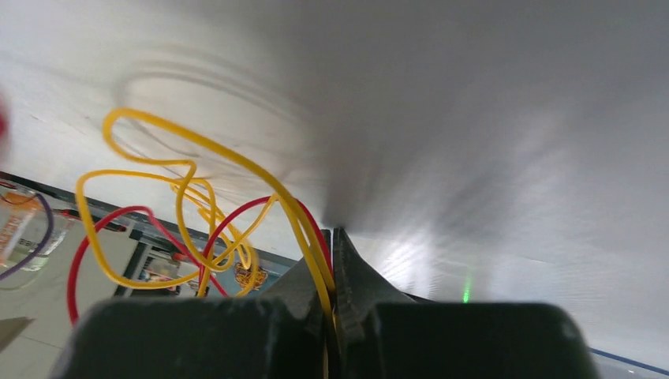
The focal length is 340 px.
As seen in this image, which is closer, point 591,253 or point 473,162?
point 473,162

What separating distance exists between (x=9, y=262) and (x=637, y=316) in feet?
3.629

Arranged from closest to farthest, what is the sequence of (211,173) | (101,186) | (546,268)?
(546,268), (211,173), (101,186)

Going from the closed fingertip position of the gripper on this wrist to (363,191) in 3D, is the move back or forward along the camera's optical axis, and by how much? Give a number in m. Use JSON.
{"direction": "back", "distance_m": 0.050}

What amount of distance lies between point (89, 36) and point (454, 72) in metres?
0.065

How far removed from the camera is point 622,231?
7.4cm

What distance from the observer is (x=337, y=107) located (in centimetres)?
6.1

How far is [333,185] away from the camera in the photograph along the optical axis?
101 millimetres

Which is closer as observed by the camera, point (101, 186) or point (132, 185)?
point (132, 185)

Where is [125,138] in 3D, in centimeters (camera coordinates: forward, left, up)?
(12.8, 7.9, 2.0)

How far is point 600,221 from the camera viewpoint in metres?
0.073

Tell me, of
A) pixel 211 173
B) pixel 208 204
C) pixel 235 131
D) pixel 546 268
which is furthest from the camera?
pixel 208 204

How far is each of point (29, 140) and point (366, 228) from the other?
6.99 inches

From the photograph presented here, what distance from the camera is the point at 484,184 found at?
0.072m

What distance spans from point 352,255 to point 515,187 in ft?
0.171

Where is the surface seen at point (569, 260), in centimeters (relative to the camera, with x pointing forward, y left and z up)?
(10.3, -7.2, -2.1)

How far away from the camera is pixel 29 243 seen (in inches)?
32.43

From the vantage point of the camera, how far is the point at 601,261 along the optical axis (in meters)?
0.096

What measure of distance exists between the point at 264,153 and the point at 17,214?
3.312 ft

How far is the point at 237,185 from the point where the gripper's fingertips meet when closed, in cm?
5.2

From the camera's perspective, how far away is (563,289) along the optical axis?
0.143 metres

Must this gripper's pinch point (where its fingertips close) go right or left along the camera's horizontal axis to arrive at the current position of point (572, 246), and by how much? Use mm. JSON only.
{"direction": "right", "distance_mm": 66}

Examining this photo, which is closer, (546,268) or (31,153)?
(546,268)

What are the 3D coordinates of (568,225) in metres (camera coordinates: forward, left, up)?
(0.080, -0.055, -0.008)

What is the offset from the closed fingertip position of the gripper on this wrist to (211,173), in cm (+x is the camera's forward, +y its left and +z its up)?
(0.3, 5.4, 2.6)

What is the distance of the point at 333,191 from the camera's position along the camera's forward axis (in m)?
0.108
